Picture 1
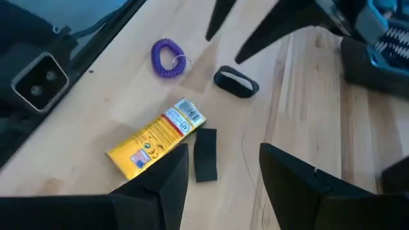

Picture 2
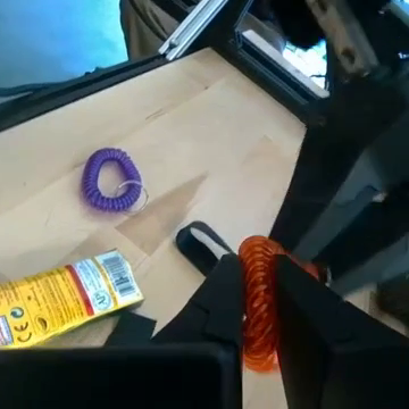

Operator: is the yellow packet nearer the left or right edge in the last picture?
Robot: left
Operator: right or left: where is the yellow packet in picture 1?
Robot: left
